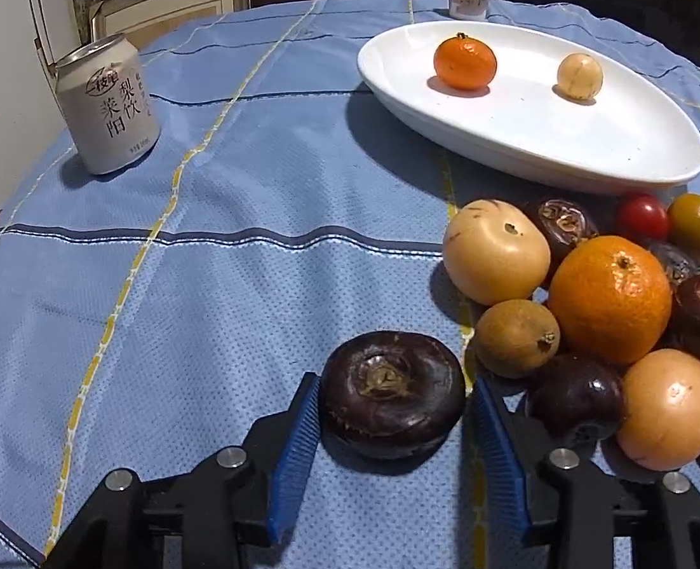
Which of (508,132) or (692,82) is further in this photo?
(692,82)

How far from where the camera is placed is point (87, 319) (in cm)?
15.4

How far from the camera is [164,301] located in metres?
0.158

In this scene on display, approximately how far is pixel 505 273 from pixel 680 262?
9.2 centimetres

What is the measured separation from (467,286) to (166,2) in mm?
1473

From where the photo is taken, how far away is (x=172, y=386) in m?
0.132

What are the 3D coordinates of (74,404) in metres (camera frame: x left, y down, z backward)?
(0.117, 0.048, -0.127)

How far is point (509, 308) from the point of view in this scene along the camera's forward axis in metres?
0.119

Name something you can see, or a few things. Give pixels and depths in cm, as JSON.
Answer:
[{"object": "dark brown flat-round fruit", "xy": [393, 404], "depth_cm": 10.3}, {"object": "white oval plate", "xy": [530, 161], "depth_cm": 15.4}, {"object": "drink can", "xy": [108, 113], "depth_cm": 20.1}, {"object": "pale round fruit", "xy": [579, 75], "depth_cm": 23.1}]

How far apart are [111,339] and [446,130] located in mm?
178

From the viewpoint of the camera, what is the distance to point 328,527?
0.325ft

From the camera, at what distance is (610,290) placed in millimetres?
103

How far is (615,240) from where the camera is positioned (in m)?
0.113

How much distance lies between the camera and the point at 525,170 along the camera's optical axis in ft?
0.541

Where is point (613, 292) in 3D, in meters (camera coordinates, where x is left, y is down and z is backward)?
(-0.082, 0.002, -0.102)

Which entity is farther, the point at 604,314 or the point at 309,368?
the point at 309,368

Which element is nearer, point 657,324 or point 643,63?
point 657,324

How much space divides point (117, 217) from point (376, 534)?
0.684ft
